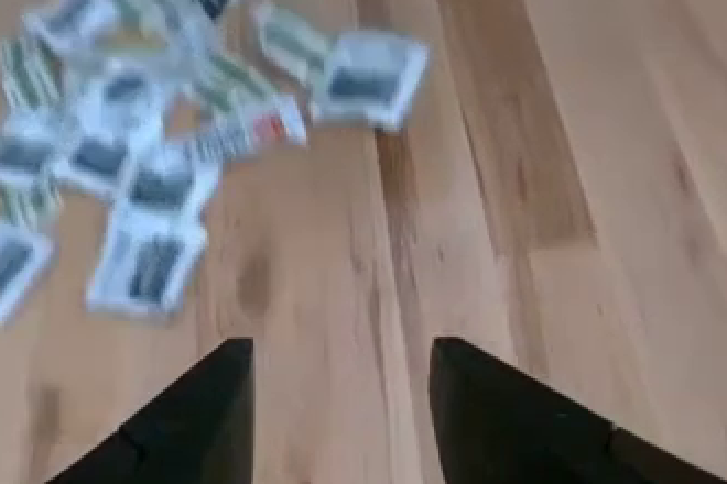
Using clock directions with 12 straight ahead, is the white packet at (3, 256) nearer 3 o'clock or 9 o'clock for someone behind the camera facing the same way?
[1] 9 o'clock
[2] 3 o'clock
1
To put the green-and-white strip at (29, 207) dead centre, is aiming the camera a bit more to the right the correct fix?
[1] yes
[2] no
2
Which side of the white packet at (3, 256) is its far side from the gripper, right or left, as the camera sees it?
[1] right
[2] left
2
